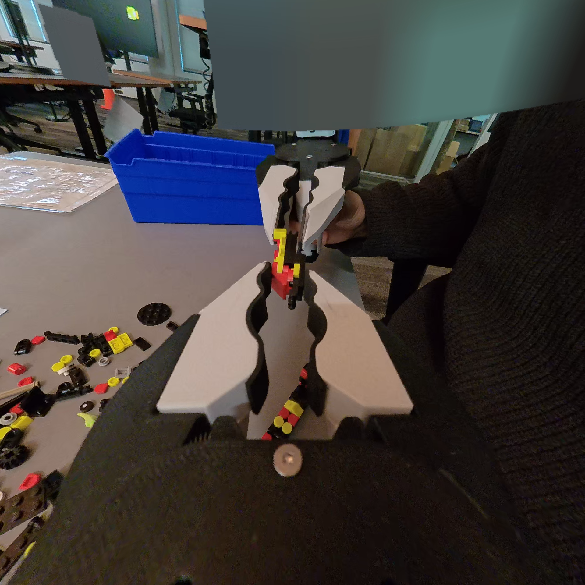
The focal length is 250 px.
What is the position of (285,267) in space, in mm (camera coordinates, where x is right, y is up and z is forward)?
(-4, 15, 143)

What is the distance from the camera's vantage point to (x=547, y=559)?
0.383 feet

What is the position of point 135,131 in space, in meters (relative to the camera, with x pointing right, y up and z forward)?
(-0.296, 0.304, 0.463)

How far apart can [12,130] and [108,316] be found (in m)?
4.461

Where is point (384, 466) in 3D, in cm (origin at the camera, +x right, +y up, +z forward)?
(1.8, -3.5, 4.9)

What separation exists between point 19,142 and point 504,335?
11.687ft

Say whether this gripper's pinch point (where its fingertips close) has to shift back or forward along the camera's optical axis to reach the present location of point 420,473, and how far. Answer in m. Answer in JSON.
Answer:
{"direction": "back", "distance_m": 0.104}

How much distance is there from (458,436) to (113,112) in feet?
11.803

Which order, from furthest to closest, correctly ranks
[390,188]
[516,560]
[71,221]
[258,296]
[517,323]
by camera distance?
1. [71,221]
2. [390,188]
3. [517,323]
4. [258,296]
5. [516,560]

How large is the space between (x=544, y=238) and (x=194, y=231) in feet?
1.392

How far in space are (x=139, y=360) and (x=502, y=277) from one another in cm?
31.4

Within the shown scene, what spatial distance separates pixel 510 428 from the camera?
5.78 inches

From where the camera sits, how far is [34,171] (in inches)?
19.58

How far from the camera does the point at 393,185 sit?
320mm

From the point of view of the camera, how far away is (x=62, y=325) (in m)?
0.241

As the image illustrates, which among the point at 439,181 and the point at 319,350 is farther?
the point at 439,181

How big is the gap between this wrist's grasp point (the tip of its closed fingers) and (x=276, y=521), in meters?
0.123

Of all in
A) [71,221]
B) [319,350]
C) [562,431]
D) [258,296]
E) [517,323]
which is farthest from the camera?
[71,221]

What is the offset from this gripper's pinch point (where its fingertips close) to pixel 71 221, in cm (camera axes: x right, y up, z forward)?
(-34.4, 9.5, 22.9)

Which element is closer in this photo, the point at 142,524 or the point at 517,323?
the point at 142,524

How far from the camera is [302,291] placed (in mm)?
140

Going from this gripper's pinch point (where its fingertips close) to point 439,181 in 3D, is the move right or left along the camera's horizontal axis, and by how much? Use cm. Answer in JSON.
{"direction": "right", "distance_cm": 19.0}

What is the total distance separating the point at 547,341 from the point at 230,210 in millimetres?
424

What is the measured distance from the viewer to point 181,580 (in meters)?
0.037

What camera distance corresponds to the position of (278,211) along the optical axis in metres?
0.166

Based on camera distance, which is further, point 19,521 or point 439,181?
point 439,181

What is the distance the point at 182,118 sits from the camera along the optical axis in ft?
9.969
